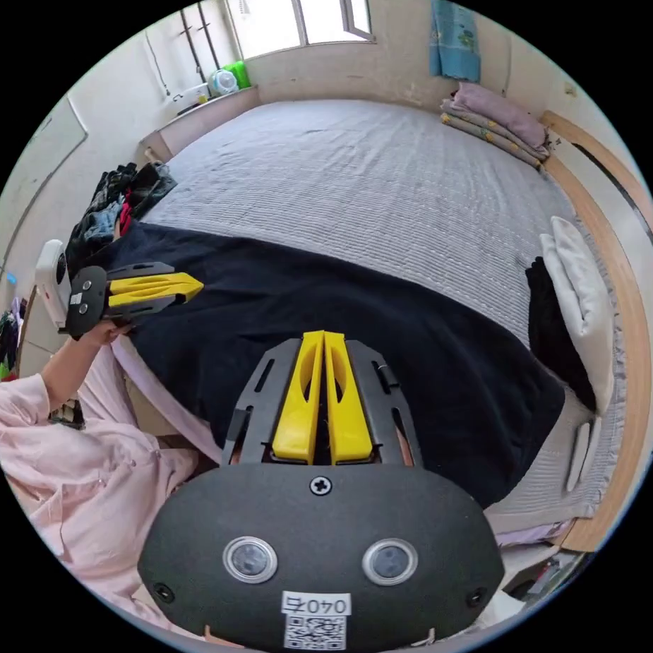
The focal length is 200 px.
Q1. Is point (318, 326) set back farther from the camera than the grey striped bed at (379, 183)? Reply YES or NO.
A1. NO.

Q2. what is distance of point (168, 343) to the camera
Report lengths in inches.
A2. 11.3

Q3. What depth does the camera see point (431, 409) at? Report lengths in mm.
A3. 194

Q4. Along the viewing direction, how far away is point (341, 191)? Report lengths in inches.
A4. 16.7

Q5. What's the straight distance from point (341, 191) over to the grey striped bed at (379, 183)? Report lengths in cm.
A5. 10.8

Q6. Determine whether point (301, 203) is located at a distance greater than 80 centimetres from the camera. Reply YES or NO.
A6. NO.

